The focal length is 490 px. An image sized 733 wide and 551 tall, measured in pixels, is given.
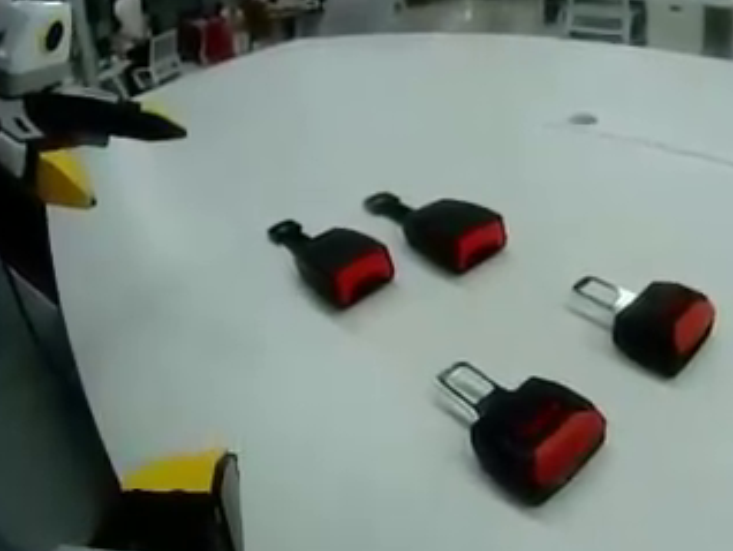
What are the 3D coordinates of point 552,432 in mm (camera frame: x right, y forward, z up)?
(78, 195, -70)

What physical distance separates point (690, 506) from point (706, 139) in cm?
52.1

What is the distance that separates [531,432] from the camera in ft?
0.649

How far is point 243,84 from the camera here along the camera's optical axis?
46.98 inches

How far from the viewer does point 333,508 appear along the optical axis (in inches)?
8.70

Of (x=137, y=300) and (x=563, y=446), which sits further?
(x=137, y=300)

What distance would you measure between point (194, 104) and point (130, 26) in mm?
4167

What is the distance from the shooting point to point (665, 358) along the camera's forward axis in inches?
8.99

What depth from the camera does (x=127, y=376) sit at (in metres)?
0.334

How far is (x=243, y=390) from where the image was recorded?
302 millimetres

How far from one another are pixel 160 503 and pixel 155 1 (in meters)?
5.814

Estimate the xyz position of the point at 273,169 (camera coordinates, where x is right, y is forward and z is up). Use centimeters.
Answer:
(-12.6, 62.3, 13.5)

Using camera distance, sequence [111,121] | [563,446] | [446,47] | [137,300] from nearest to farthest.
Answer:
[563,446] → [111,121] → [137,300] → [446,47]

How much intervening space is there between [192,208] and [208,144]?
0.923ft

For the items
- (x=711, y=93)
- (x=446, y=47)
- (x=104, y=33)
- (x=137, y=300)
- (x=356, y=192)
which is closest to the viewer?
(x=137, y=300)

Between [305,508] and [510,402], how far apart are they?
0.115 m

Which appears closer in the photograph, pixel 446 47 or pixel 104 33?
pixel 446 47

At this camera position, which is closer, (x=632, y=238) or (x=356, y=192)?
(x=632, y=238)

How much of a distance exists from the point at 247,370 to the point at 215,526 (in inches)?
9.46

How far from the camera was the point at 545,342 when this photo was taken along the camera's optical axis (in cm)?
28.2

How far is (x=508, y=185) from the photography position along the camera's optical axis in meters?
0.467

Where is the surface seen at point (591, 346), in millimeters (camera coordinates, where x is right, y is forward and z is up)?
(133, 269, -45)

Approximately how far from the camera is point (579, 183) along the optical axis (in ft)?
1.466
